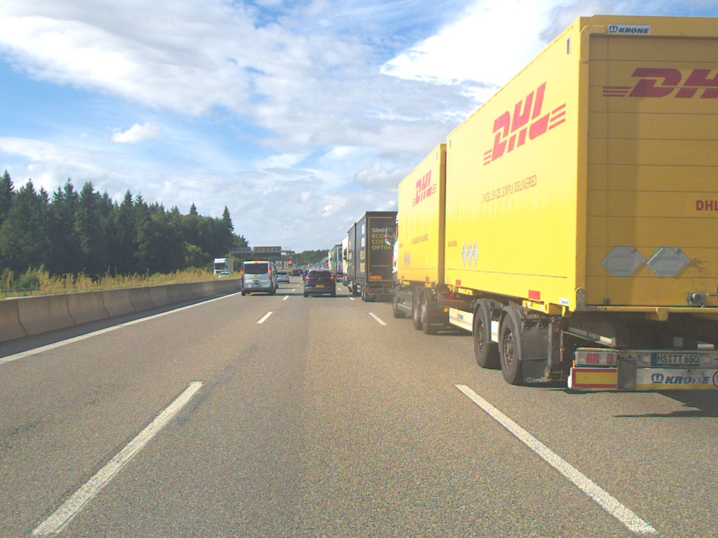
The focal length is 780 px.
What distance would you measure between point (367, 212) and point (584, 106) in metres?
27.4

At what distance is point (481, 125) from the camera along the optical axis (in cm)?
1285

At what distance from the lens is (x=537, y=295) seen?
943 cm

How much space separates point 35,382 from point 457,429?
5.75m

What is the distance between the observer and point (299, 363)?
12684 mm

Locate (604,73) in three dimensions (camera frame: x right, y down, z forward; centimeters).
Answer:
(250, -190, 806)

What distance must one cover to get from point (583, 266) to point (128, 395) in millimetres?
5355

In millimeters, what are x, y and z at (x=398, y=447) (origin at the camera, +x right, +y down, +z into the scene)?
(338, 1473, 6801)

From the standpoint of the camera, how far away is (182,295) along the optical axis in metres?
37.8

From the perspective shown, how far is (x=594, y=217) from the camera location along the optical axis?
8.13m

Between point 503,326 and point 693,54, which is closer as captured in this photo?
point 693,54

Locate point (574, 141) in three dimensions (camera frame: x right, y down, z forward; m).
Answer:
(2.26, -1.27, 8.31)

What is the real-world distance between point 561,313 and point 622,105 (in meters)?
2.27

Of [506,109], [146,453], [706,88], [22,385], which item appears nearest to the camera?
[146,453]

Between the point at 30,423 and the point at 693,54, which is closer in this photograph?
the point at 30,423

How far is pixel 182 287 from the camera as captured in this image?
38590mm

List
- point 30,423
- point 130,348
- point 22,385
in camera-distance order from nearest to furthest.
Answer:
point 30,423
point 22,385
point 130,348

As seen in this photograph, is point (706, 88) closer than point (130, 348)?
Yes

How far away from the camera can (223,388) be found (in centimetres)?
999

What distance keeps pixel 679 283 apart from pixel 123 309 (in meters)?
20.9

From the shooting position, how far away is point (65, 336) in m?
17.1

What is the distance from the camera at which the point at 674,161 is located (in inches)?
321

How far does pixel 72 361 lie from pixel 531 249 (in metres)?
7.51
